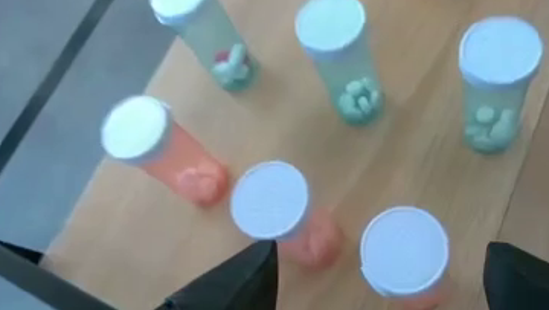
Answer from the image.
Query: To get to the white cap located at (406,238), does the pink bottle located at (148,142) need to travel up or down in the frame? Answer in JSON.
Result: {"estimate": "down"}
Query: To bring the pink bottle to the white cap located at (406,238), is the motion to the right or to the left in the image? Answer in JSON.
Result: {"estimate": "right"}
